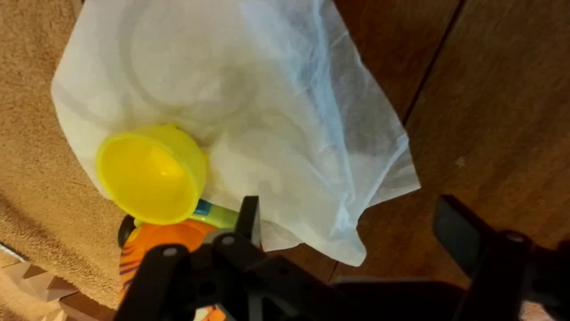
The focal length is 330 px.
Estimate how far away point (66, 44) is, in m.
0.171
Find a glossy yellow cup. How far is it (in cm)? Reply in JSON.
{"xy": [151, 176], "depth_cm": 19.6}
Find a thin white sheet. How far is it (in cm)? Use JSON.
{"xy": [258, 116], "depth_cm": 17.9}
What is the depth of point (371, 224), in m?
0.238
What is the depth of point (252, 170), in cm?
18.2
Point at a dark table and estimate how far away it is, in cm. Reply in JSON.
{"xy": [503, 133], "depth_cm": 18.2}
